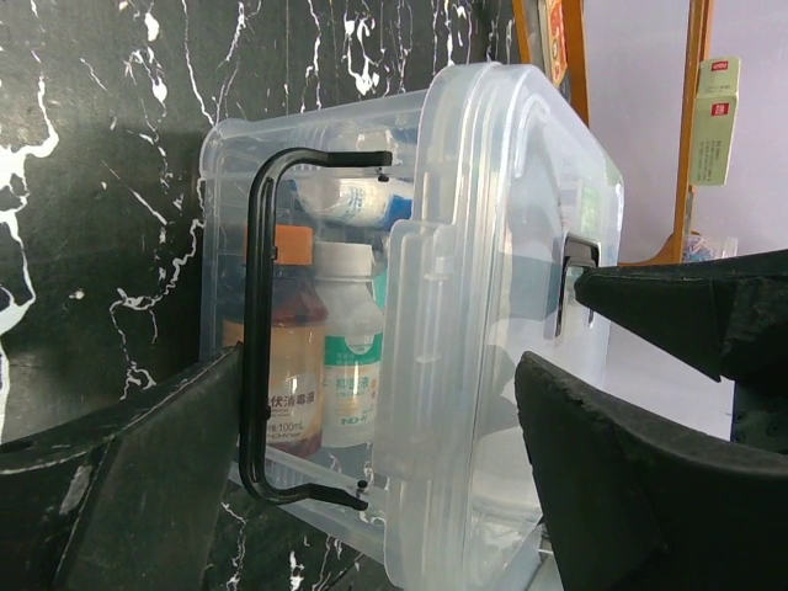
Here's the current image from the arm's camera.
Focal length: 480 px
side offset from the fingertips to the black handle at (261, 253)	Left by 33 millimeters
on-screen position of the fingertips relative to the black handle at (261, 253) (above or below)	Below
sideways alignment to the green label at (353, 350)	Left by 11 millimeters
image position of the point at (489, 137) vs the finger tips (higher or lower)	Higher
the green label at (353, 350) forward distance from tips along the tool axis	30 millimeters
